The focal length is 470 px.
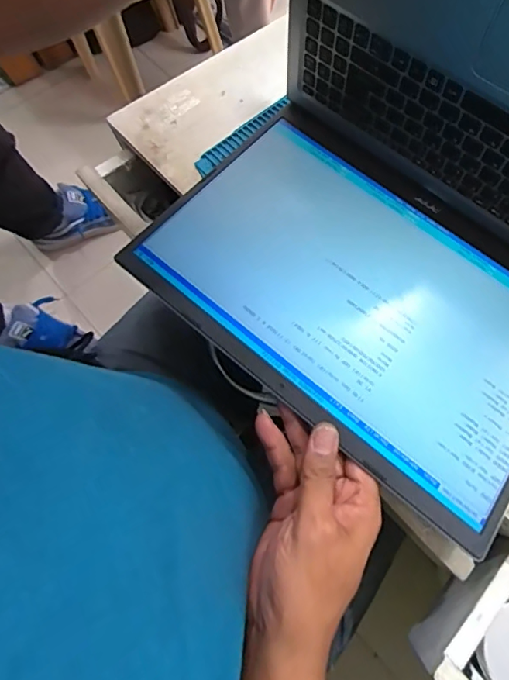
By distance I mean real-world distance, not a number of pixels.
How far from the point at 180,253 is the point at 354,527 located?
0.252 metres

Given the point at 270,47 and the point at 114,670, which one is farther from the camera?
the point at 270,47

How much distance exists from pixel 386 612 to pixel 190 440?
860 millimetres

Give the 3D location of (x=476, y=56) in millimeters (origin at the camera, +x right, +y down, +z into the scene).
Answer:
(151, -194, 265)

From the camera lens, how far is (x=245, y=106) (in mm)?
467

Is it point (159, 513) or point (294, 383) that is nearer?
point (159, 513)

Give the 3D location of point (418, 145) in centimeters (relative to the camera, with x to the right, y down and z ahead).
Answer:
(14.2, -17.0, 36.3)

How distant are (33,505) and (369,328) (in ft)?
0.783

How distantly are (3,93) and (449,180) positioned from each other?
5.355 ft

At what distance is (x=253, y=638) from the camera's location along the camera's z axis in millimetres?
348

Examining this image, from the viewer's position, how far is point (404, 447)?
36.2cm

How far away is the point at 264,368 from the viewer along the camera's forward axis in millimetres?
393

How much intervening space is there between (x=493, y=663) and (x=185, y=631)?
228 millimetres

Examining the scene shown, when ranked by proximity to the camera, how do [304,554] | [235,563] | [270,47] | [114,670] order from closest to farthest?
[114,670] < [304,554] < [235,563] < [270,47]

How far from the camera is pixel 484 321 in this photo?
1.219ft

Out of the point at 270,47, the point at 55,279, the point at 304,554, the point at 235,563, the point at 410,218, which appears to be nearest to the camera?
the point at 304,554

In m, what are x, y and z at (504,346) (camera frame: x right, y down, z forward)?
(0.208, 0.003, 0.366)

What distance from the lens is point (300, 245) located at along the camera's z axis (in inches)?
16.24

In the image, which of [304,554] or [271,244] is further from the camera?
[271,244]

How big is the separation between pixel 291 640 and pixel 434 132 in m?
0.355

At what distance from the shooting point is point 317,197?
41.8 cm

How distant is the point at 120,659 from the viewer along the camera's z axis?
0.283m

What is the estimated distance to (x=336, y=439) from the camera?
1.186 ft
